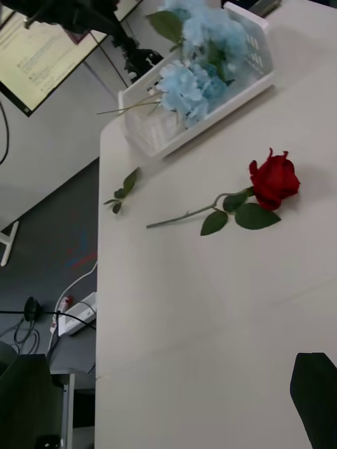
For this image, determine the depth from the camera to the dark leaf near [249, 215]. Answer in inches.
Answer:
The depth is 18.1 in.
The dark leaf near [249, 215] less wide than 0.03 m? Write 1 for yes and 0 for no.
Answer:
0
